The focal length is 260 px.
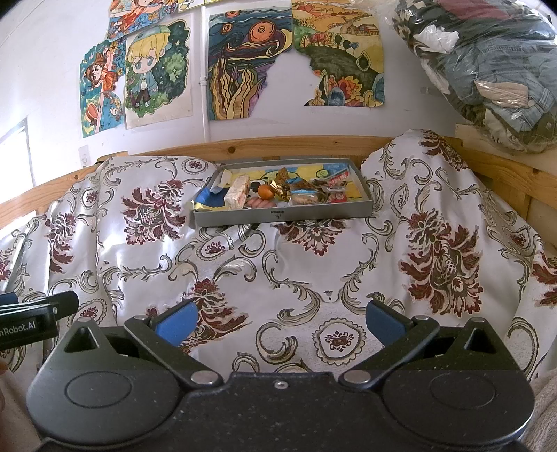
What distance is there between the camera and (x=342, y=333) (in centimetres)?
28.2

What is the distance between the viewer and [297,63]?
24.58 inches

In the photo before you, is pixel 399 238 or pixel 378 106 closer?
pixel 399 238

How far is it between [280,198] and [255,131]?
0.30 meters

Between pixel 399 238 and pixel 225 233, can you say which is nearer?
pixel 399 238

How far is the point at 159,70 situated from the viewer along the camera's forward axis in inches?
25.25

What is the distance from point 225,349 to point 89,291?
28.5cm

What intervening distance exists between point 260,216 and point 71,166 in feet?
3.06

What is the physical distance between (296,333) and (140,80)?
0.88m

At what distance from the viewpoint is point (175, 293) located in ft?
1.28

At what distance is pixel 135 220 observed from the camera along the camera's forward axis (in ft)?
1.56

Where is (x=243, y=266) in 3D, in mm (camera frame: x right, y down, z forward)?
(-62, 43, 423)

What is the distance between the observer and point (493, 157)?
1.426 feet

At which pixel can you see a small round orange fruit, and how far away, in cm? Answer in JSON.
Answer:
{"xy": [266, 192], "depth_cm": 52.8}

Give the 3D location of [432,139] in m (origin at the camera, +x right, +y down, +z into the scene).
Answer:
(0.342, -0.229, 0.488)

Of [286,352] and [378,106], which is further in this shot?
[378,106]

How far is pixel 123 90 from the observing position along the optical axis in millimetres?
669

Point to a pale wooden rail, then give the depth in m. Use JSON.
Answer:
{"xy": [278, 144], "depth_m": 0.670}

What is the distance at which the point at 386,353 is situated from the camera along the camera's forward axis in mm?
64

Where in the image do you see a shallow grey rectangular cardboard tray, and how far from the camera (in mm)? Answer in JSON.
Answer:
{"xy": [278, 217], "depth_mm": 490}

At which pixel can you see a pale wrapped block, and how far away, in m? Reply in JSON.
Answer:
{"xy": [237, 196], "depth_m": 0.498}
